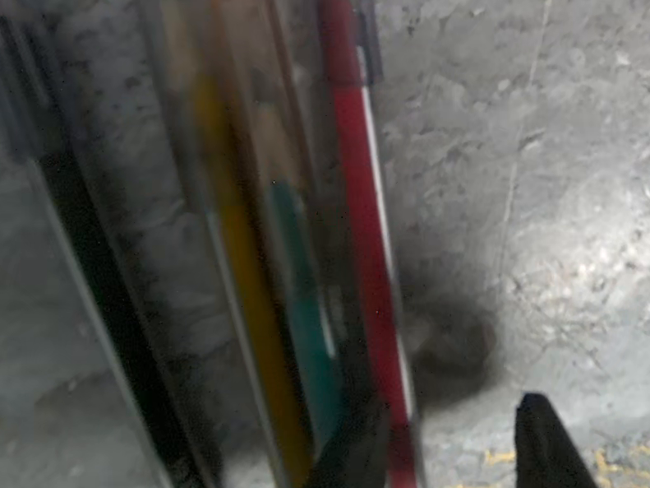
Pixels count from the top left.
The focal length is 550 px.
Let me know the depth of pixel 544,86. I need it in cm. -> 8.8cm.
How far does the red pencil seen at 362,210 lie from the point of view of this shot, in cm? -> 9.6cm.
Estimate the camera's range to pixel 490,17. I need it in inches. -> 3.3in.
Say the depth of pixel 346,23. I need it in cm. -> 8.6cm.
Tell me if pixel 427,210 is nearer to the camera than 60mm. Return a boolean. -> False
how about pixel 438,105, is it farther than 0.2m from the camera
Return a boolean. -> False
